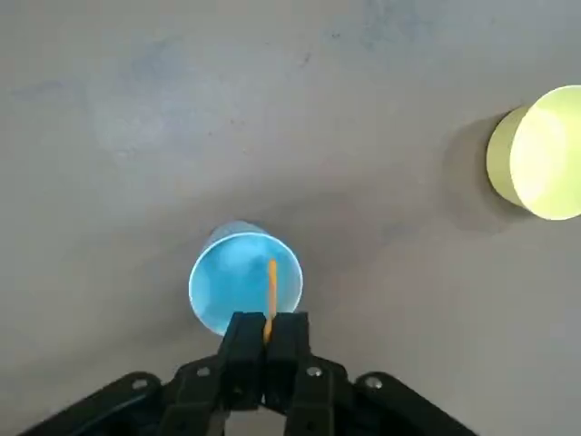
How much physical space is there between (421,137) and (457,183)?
0.06 m

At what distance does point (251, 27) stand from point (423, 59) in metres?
0.16

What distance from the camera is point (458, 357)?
381 mm

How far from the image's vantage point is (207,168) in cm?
29.5

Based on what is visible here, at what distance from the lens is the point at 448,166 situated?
0.34 metres

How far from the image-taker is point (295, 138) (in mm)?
306

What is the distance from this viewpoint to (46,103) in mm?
264

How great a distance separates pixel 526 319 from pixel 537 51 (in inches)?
11.07

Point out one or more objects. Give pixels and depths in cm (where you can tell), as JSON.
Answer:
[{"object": "gray cup brush", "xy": [270, 295]}, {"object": "blue IKEA cup", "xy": [242, 282], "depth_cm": 30.3}]

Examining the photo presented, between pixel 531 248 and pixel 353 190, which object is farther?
pixel 531 248

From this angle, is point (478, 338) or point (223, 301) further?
point (478, 338)

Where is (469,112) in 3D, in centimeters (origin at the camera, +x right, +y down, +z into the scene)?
(16.9, -10.5, 33.4)

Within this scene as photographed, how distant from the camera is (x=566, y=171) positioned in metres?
0.36

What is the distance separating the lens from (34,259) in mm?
280

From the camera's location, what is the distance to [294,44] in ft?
0.96

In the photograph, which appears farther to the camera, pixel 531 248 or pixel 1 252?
pixel 531 248

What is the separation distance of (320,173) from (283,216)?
0.05m

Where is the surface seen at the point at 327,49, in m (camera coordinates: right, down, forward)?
(0.029, -0.147, 0.298)
